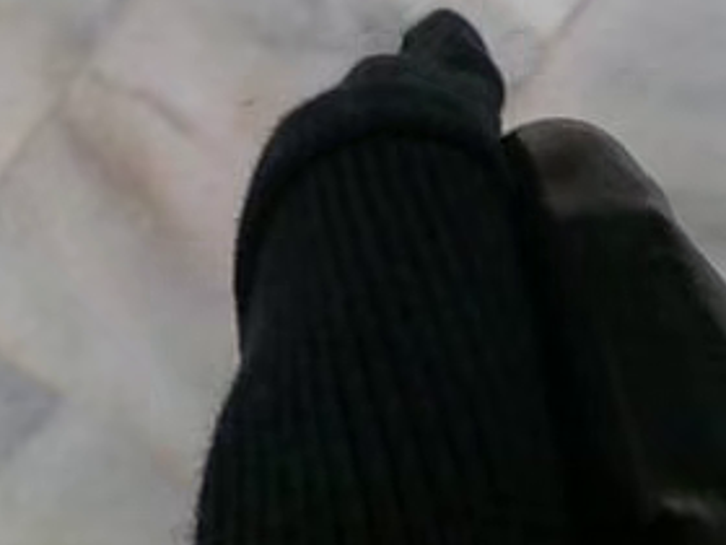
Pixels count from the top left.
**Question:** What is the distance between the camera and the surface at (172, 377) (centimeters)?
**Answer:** The z-distance from the camera to the surface at (172, 377) is 72.3 centimeters.

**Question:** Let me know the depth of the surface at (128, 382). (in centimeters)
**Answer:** From where the picture was taken, the surface at (128, 382) is about 72.5 centimeters away.

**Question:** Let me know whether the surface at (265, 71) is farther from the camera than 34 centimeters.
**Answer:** Yes.

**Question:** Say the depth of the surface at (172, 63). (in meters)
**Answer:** From where the picture was taken, the surface at (172, 63) is about 0.779 meters away.

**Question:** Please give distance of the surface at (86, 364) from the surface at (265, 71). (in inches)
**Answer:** The distance from the surface at (86, 364) to the surface at (265, 71) is 9.7 inches.

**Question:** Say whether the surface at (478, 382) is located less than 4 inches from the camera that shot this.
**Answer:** Yes.

